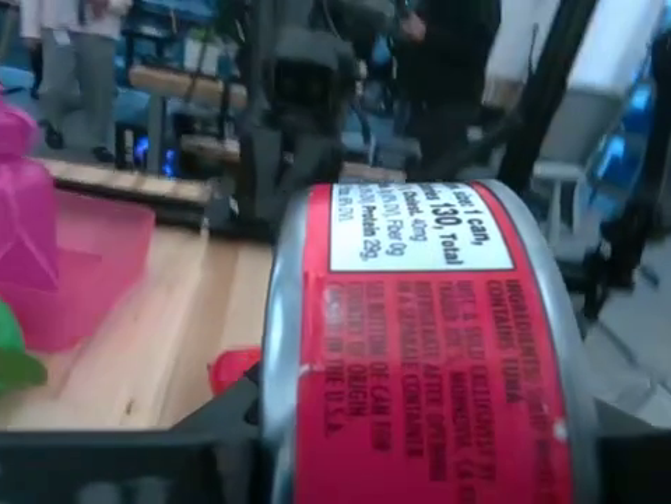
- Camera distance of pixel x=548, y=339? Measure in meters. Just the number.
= 0.064
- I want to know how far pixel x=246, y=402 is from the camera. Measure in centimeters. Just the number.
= 6.6
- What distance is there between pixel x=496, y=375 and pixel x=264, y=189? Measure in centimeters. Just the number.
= 25.7
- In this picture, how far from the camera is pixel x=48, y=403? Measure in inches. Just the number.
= 13.3
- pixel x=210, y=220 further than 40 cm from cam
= yep
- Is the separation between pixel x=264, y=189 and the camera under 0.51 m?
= yep
